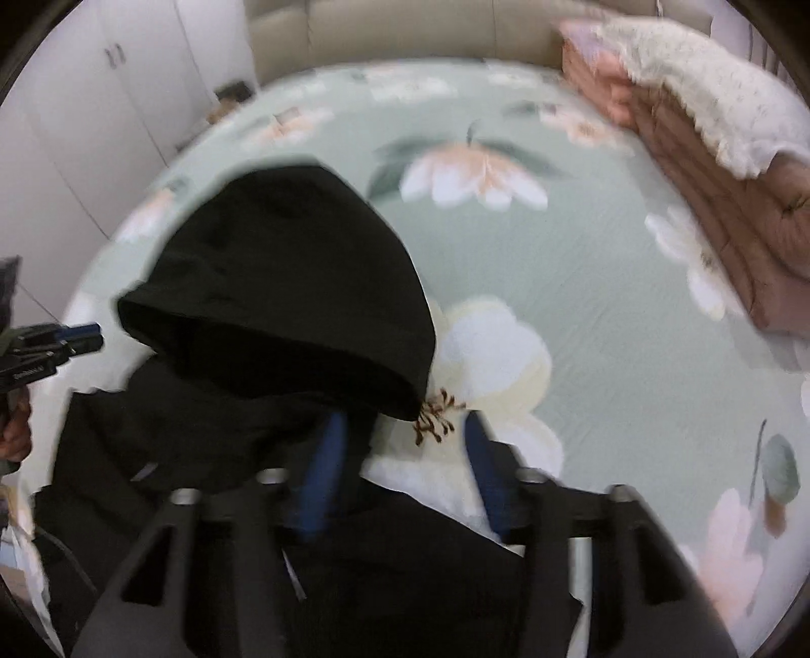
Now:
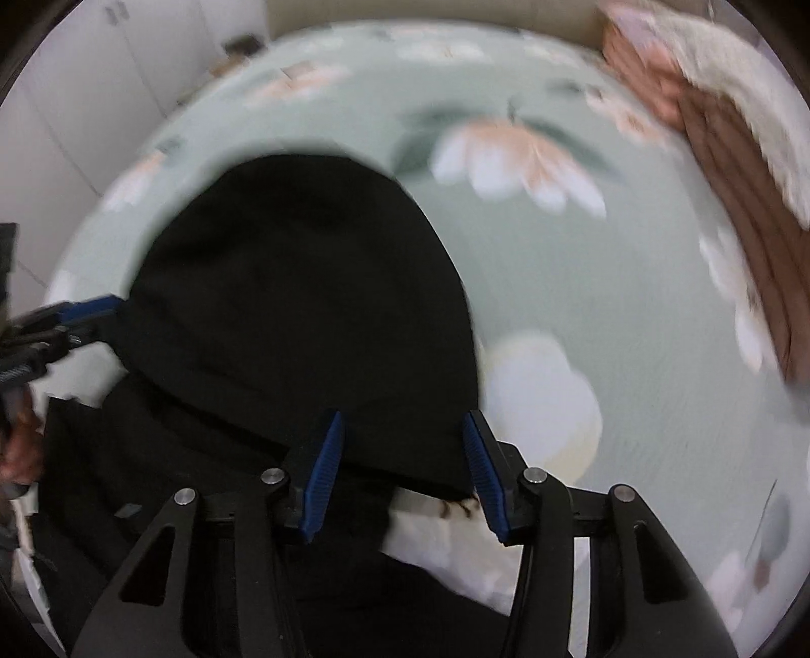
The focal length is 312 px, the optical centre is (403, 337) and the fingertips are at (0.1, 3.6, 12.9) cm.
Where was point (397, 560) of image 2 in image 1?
[381, 486]
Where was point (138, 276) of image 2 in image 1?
[150, 279]
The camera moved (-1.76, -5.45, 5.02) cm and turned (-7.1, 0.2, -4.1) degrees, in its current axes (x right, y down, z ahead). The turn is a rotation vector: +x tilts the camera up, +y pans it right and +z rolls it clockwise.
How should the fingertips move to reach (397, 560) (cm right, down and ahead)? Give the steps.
Same point in image 1: (381, 486)
Lens distortion: too large to triangulate
Estimated depth ≈ 13.6 cm
Right of the camera ≈ -0.3 cm
Down from the camera ≈ 12.0 cm
From the fingertips = (right, down, depth) - fingertips = (-0.3, 12.0, 13.6) - (0.1, 3.6, 12.9) = (-0.4, 8.4, 0.7) cm
Between the fingers? no
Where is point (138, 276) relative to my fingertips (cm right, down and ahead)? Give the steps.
Same point in image 1: (150, 279)
Lens distortion: too large to triangulate
Estimated depth ≈ 15.9 cm
Right of the camera ≈ -18.9 cm
Down from the camera ≈ -4.3 cm
From the fingertips = (right, down, depth) - fingertips = (-18.9, -4.3, 15.9) - (0.1, 3.6, 12.9) = (-19.0, -7.9, 3.0) cm
Between the fingers? no
